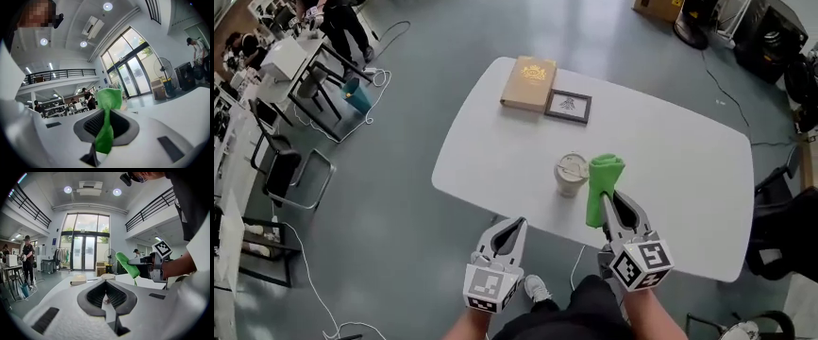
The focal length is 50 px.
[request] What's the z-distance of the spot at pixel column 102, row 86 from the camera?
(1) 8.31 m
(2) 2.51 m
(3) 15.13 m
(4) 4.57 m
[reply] 4
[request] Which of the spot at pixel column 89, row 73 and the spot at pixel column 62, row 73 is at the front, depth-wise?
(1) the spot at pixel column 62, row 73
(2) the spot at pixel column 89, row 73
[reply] 1
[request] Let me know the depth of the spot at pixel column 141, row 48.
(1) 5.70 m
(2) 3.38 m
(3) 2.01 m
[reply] 3
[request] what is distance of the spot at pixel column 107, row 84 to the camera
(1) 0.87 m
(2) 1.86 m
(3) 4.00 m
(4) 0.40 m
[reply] 3
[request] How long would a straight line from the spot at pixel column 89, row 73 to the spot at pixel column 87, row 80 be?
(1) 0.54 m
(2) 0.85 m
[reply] 2
